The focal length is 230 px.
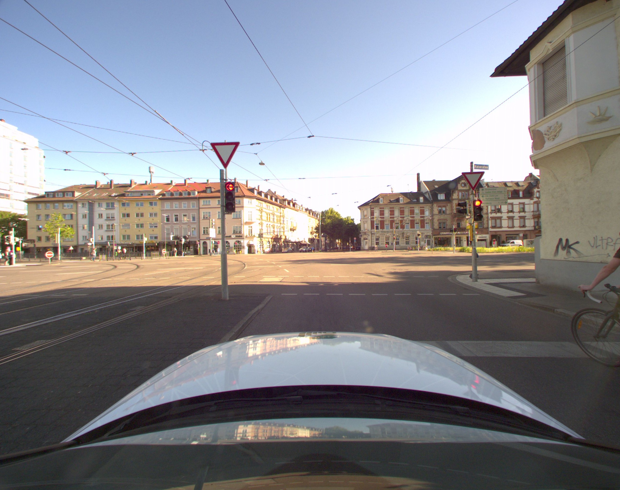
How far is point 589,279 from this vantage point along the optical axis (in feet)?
9.45

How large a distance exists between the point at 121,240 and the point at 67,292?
212 feet

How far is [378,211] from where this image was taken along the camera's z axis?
189 ft

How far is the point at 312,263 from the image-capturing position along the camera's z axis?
17974 millimetres

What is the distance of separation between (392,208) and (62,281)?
57127 mm

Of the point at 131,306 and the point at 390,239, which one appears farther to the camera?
the point at 390,239

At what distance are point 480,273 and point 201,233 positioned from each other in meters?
59.7

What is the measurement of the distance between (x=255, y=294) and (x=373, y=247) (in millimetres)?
52900

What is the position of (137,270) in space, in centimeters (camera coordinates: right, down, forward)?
(-1167, 176, 1530)

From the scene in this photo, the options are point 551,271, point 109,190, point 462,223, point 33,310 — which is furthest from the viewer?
point 109,190

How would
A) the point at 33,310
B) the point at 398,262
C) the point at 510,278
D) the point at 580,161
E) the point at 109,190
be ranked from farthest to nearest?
the point at 109,190, the point at 398,262, the point at 510,278, the point at 580,161, the point at 33,310

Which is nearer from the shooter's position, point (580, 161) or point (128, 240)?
point (580, 161)

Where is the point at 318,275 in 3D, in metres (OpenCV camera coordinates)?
(0.19, 1.49, 10.93)

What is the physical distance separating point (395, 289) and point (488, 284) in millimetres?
3407

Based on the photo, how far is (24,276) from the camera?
14479 millimetres

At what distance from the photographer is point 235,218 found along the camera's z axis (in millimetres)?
58064

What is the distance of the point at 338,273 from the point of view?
11586 mm

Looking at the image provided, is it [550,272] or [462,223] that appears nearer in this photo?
[550,272]

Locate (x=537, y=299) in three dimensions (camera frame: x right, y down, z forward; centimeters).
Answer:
(576, 142, 598)

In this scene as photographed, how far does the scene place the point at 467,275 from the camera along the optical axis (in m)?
10.3

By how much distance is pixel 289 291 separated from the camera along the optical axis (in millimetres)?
7485

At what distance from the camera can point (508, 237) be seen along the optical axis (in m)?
56.9

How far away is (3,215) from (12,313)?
10164cm
